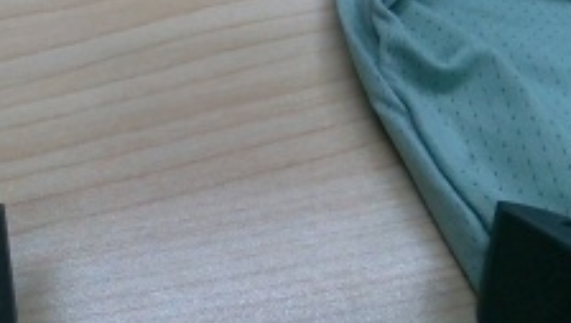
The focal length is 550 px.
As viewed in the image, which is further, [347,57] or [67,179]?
[347,57]

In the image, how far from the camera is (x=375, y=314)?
0.340ft

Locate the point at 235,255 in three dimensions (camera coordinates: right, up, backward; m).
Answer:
(-0.010, -0.018, -0.105)

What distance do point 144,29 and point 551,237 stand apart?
0.313 feet

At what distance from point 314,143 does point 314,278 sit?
0.030 m

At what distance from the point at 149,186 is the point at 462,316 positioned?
0.210 ft

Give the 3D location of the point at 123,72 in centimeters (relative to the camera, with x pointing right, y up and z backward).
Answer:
(-3.7, 2.1, -12.4)

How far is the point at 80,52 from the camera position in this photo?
0.125 metres

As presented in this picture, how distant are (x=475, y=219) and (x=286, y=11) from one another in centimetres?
6.6

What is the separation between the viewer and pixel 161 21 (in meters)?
0.133

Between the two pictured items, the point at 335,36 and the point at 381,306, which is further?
the point at 335,36

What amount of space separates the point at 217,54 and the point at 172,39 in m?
0.012

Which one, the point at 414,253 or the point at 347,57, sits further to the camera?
the point at 347,57

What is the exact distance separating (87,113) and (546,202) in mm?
94

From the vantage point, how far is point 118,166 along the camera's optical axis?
111 mm

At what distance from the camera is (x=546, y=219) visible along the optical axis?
3.40 inches

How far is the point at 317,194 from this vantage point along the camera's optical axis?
115 mm

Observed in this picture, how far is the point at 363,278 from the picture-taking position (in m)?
0.107

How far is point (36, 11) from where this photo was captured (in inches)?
5.10

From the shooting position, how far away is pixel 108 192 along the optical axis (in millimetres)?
108

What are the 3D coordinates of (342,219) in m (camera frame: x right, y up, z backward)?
(0.011, -0.012, -0.113)
